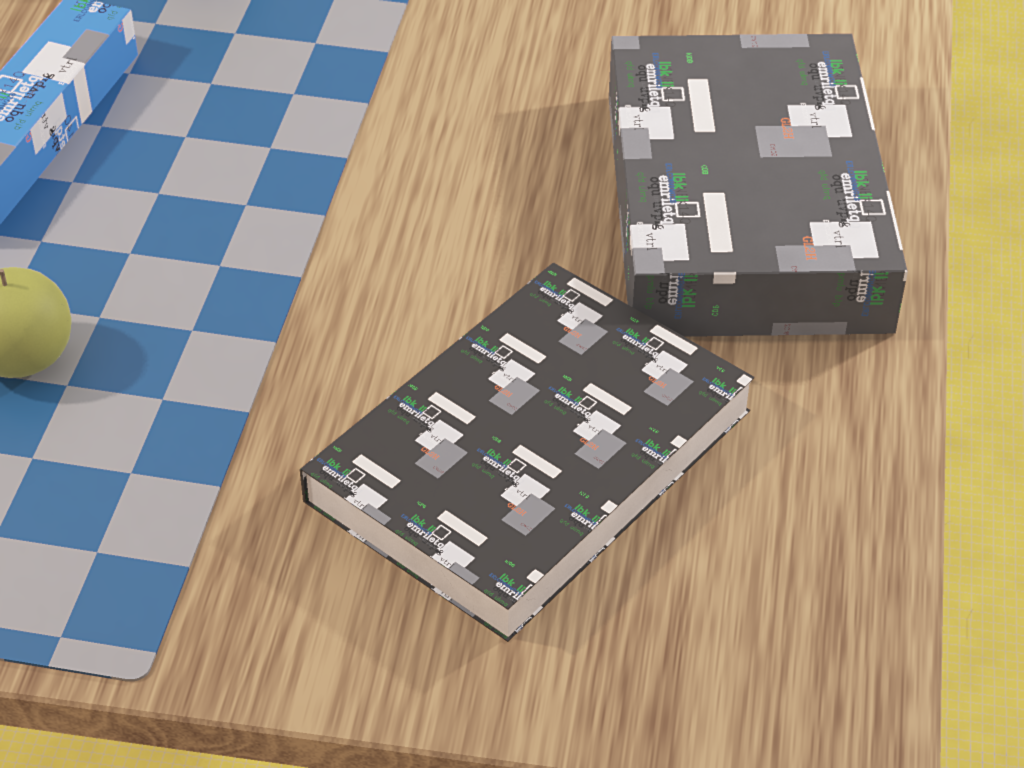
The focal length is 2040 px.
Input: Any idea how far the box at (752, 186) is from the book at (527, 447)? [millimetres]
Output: 220 mm
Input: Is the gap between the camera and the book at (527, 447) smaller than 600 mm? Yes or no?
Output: no
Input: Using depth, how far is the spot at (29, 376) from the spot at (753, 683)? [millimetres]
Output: 427 mm
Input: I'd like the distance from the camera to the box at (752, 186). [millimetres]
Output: 1151 mm
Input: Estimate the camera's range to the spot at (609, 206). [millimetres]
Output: 1211 mm
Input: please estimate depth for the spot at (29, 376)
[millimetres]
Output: 1109 mm
